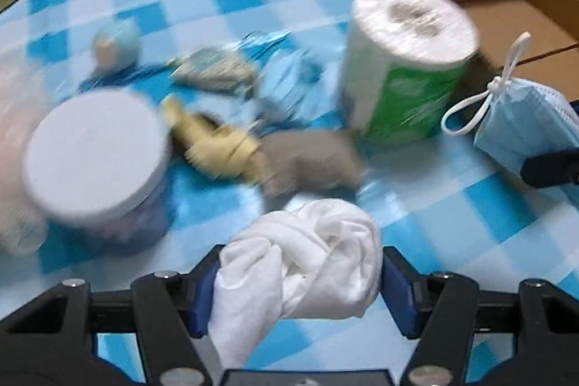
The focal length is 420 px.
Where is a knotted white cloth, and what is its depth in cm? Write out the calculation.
Location: (312, 261)
Endpoints: (265, 214), (309, 317)
Apparent size = √((309 - 265)² + (317 - 214)²) = 112 px
Actual size ≈ 3.8 cm
Distance from the camera = focal length · actual size / apparent size = 420 · 3.8 / 112 = 14.2 cm
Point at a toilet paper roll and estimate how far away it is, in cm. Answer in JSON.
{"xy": [410, 43], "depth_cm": 28.6}
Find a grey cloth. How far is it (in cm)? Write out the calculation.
Location: (306, 158)
Endpoints: (270, 165), (358, 156)
Apparent size = √((358 - 270)² + (165 - 156)²) = 88 px
Actual size ≈ 6.8 cm
Distance from the camera = focal length · actual size / apparent size = 420 · 6.8 / 88 = 32.5 cm
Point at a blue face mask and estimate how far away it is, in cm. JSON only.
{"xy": [526, 120], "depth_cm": 18.7}
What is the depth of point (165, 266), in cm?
27.8
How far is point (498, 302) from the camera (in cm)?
9.4
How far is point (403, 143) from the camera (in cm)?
35.7
